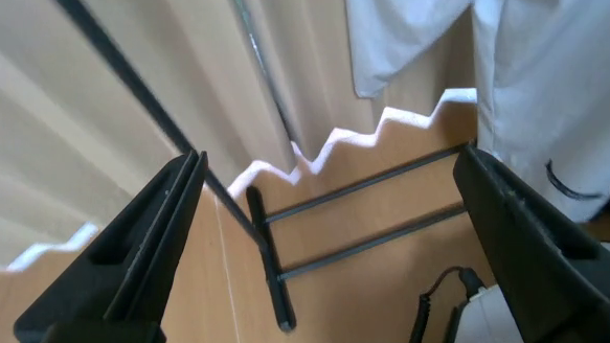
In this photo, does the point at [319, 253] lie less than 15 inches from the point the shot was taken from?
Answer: no
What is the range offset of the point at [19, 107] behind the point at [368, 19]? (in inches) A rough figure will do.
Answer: 4 inches
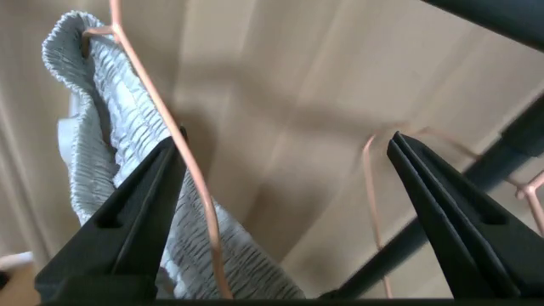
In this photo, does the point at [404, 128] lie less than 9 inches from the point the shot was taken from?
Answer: no
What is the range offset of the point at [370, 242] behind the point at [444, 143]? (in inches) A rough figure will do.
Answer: 8 inches
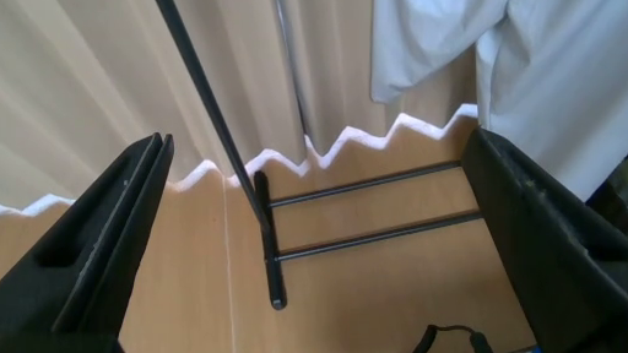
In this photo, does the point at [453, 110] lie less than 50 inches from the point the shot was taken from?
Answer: yes
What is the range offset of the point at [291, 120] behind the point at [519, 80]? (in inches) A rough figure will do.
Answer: 17 inches
